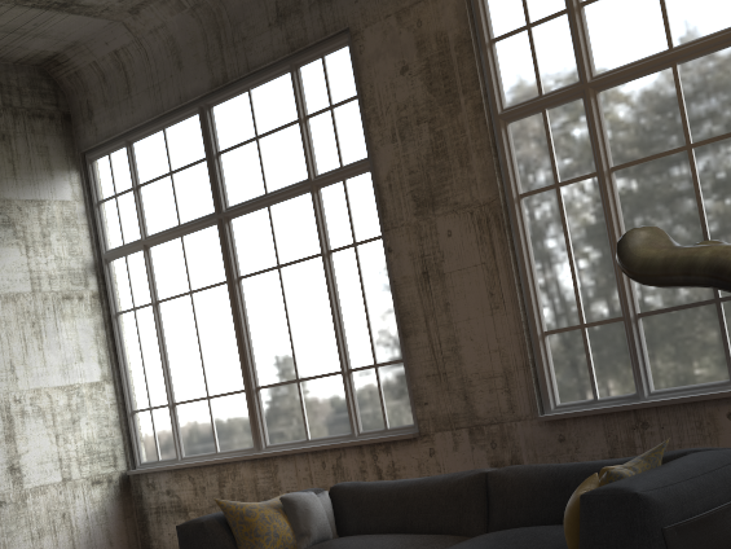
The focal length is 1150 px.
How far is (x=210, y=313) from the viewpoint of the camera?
10.9 m

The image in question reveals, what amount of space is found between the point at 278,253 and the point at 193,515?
282cm

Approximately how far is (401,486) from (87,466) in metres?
5.86

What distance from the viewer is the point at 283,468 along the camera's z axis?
10256 millimetres

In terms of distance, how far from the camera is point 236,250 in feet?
35.0

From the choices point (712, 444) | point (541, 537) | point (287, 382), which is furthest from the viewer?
point (287, 382)

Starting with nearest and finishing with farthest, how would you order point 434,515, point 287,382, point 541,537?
point 541,537
point 434,515
point 287,382

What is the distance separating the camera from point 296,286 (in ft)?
33.4

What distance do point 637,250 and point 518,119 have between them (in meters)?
7.41

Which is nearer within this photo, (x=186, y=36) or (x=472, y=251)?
(x=472, y=251)

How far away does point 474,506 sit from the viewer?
597 cm

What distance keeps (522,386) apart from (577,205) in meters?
1.40

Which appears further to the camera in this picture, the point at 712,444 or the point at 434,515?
the point at 712,444

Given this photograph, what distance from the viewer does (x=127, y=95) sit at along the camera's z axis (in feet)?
37.7

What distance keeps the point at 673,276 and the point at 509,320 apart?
7390 millimetres

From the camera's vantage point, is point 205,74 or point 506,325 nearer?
point 506,325

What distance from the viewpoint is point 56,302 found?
1145 cm

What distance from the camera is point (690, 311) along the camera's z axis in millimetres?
7873

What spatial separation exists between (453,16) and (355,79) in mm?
1092

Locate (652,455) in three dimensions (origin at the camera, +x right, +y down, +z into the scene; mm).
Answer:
(1253, 791, 5061)

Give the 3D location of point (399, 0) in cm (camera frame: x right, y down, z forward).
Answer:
(26, -215, 927)

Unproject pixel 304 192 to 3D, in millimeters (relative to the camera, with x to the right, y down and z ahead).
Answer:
(-534, -714, 10070)

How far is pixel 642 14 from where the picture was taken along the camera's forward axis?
26.4 ft
